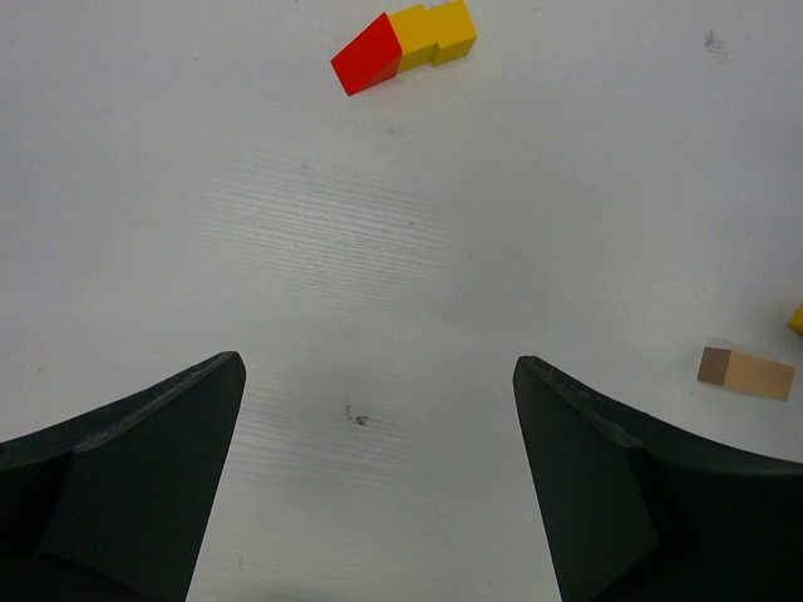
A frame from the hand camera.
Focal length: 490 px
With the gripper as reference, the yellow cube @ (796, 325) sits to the right.
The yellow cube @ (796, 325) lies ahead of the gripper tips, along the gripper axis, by 13.0cm.
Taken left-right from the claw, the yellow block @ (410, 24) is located 1.3cm right.
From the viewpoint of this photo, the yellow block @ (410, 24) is 28.8cm away.
